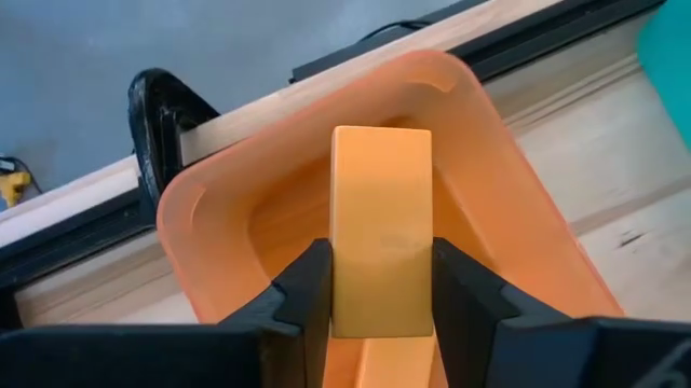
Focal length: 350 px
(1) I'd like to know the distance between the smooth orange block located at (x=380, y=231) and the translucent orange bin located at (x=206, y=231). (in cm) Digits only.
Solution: 9.5
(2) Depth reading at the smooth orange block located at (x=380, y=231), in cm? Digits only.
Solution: 9.7
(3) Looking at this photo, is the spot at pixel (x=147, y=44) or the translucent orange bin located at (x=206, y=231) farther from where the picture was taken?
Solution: spot at pixel (x=147, y=44)
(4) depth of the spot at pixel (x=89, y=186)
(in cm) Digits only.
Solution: 19.3
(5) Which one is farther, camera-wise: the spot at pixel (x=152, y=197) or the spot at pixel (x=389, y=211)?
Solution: spot at pixel (x=152, y=197)
